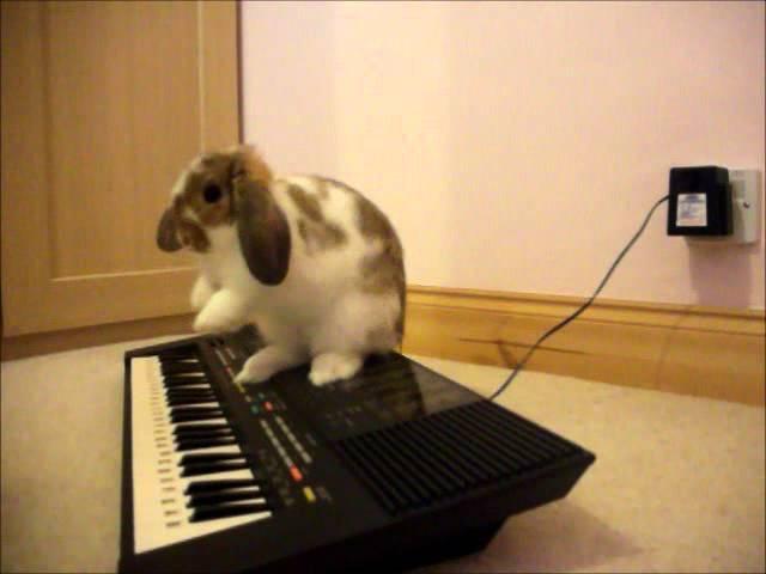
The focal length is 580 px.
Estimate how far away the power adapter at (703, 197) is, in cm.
81.3
